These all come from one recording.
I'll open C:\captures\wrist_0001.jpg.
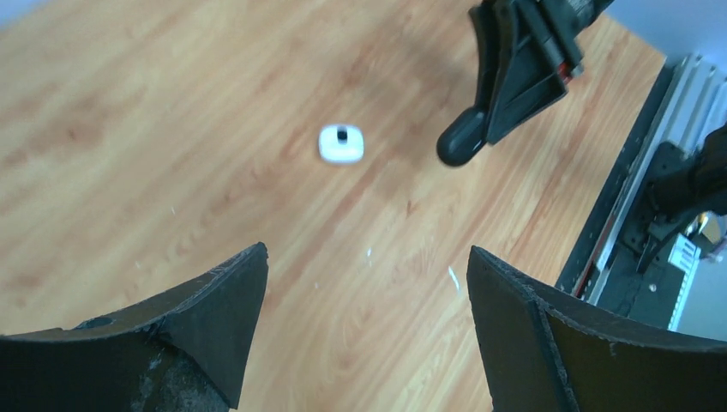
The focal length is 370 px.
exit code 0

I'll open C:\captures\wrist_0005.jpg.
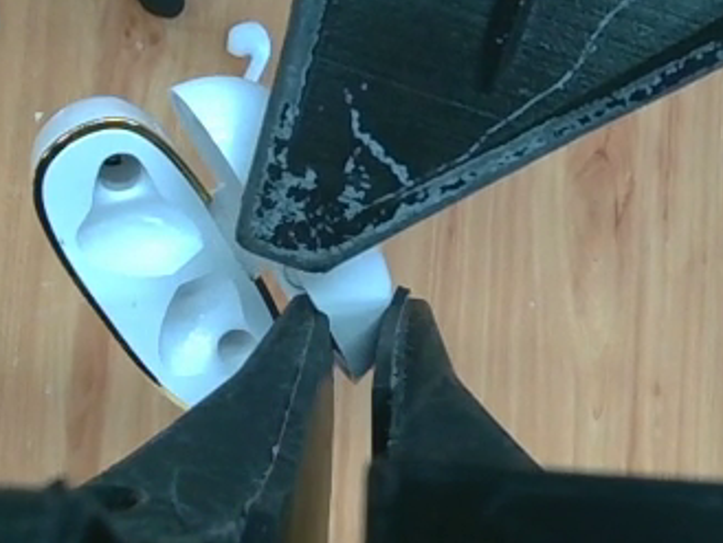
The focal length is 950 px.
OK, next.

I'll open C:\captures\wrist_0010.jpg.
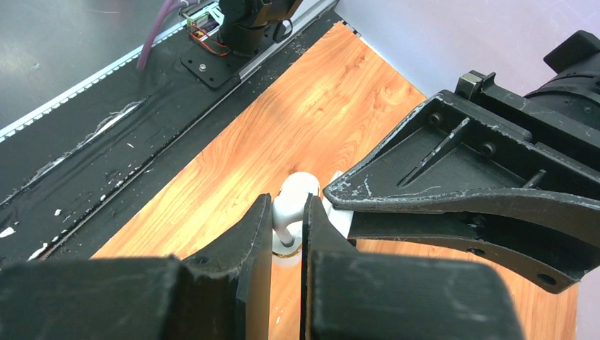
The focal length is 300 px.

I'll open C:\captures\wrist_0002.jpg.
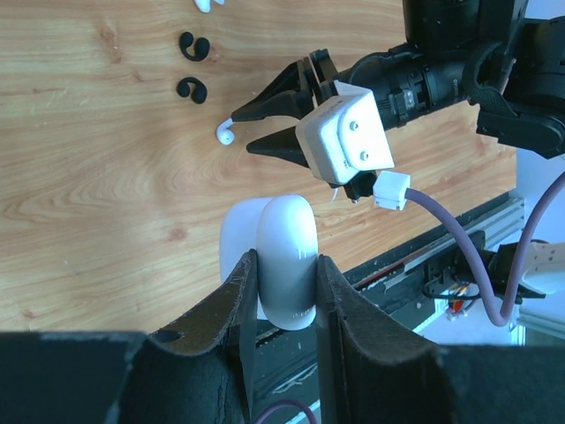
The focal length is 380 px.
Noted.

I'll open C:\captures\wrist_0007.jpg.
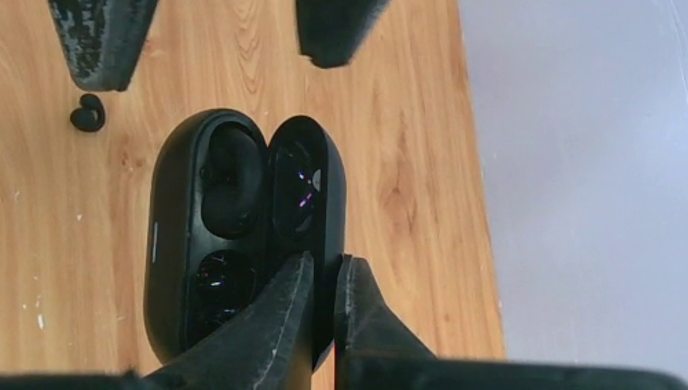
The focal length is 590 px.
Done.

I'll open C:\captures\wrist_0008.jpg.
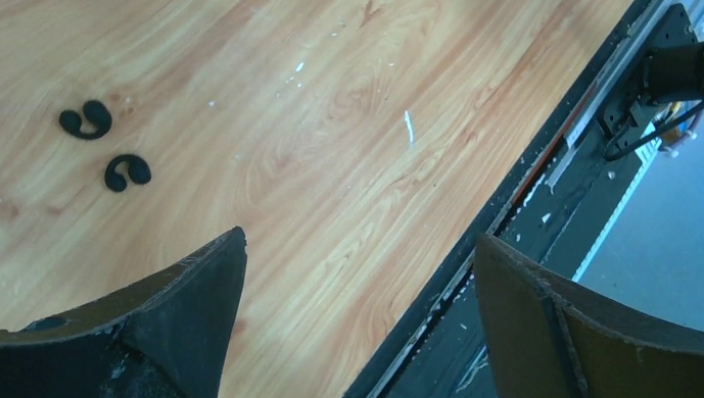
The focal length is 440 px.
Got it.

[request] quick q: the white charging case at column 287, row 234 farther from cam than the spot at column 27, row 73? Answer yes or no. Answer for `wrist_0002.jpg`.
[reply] no
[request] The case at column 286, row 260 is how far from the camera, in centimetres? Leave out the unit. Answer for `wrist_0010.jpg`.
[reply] 17.2
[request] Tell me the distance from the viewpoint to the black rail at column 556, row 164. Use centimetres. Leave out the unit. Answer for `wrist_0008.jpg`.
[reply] 46.0
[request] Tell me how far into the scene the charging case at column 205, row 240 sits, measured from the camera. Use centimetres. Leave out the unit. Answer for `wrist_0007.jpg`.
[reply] 14.2
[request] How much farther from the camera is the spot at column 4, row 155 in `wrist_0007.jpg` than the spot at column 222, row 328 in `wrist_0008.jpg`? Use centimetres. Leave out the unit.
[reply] 24.1
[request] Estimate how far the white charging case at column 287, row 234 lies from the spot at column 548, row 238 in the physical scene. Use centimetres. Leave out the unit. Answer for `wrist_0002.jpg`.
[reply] 92.8
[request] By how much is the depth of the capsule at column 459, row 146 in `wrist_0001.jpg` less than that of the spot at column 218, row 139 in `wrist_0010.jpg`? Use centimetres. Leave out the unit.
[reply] 7.9
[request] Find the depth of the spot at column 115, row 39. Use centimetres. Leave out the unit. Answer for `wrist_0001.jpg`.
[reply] 44.3
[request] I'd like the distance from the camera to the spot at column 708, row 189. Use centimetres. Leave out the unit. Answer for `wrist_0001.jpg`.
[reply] 43.1
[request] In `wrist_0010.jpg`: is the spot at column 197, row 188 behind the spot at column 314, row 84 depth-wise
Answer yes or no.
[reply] no
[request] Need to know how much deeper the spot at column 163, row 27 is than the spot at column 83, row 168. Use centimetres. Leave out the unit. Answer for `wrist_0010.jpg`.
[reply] 10.9
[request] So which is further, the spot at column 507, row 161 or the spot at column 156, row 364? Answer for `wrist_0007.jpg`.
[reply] spot at column 507, row 161
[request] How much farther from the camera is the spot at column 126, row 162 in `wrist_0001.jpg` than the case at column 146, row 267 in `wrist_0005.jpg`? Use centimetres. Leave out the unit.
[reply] 26.3
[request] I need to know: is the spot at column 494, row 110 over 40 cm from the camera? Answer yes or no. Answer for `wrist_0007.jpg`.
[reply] yes
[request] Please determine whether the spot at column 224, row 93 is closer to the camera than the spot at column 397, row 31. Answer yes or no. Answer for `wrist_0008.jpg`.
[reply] yes
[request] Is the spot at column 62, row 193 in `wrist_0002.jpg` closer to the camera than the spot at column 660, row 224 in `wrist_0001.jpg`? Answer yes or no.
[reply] yes
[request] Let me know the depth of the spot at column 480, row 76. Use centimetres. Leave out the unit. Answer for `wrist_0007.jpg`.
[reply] 72.1
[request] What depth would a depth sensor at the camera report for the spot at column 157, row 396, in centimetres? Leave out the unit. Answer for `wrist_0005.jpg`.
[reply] 38.7
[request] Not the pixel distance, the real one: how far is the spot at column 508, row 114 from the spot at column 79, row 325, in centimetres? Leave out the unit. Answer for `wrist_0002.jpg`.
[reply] 36.1
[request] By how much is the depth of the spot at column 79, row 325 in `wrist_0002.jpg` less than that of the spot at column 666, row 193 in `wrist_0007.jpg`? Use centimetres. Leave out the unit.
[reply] 24.2
